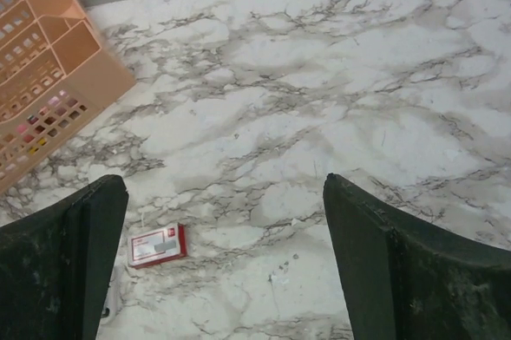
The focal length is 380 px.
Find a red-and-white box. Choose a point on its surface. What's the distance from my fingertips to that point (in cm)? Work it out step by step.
Where the fingertips would meet: pixel (223, 182), depth ≈ 14.9 cm
Red-and-white box: pixel (157, 245), depth ≈ 43.9 cm
Forward = object depth - fingertip depth = 43.9 - 14.9 = 29.0 cm
Right of the fingertips ≈ -8.7 cm
Down from the fingertips ≈ 11.1 cm
Distance = √(forward² + right² + down²) = √(29.0² + (-8.7)² + 11.1²) = 32.2 cm
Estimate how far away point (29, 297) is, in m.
0.082
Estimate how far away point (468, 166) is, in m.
0.378
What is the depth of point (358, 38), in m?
0.487
